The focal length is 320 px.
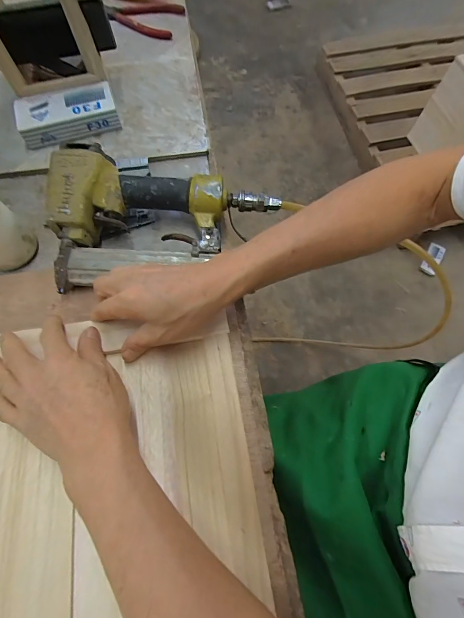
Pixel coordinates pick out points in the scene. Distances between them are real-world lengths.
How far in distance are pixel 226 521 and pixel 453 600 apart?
160 millimetres

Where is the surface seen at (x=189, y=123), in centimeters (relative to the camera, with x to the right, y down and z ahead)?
(-5.9, -26.3, 45.2)

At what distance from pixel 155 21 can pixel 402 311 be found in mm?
1028

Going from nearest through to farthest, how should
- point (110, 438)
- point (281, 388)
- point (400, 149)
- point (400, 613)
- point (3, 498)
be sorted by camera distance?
point (110, 438) < point (400, 613) < point (3, 498) < point (281, 388) < point (400, 149)

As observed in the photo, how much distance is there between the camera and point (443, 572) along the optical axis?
0.211 metres

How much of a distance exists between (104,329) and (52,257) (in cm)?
13.5

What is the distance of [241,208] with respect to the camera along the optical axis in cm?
37.4

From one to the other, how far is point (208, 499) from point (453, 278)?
1.173 metres

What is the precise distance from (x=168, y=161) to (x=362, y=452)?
0.424 metres

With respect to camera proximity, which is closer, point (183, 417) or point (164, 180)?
point (183, 417)

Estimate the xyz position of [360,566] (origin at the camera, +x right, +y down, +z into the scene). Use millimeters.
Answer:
(107, 214, 266)

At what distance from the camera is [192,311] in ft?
0.863

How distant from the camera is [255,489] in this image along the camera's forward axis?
280mm

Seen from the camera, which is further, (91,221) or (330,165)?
(330,165)

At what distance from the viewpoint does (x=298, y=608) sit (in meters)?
0.263

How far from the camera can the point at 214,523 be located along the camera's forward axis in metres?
0.261

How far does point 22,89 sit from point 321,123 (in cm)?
136.3

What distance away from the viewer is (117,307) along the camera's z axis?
26.5cm

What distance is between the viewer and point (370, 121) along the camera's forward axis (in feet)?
4.285

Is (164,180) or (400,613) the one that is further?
(164,180)

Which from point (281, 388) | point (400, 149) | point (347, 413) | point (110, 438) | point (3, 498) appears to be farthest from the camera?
point (400, 149)

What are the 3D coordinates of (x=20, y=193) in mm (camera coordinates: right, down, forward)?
(-276, -151, 418)

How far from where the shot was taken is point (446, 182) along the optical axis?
0.838 feet
